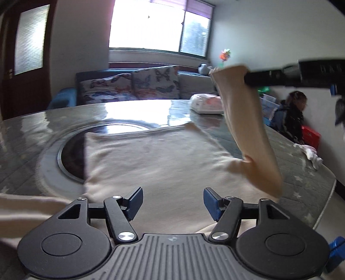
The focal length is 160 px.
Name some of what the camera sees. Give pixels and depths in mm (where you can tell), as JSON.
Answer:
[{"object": "sleeve", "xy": [246, 127]}, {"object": "round dark inset", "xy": [70, 154], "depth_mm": 282}, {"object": "small white garment", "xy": [310, 154]}, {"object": "tissue pack", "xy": [207, 103], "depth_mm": 562}, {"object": "desk", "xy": [32, 137]}]

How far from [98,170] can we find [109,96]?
1.526 meters

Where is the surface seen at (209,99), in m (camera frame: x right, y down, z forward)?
(0.138, -0.194, 0.563)

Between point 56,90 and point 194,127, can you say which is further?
point 56,90

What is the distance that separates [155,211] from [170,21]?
10.572 ft

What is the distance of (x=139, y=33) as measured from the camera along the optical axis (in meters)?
2.174

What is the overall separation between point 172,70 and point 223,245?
214.8 centimetres

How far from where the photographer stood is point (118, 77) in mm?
1646

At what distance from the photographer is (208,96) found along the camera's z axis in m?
0.567

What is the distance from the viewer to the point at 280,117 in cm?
121.9

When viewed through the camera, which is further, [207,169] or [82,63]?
[82,63]

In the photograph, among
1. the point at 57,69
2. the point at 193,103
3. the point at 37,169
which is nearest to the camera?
the point at 37,169

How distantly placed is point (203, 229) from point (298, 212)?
0.631 ft

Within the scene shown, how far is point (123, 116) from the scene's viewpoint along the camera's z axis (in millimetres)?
473

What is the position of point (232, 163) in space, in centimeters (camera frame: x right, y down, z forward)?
(11.5, 2.4, 28.9)

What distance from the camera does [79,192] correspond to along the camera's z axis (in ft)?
0.678

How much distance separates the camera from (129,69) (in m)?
1.750

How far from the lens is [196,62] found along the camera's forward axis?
2.793 m
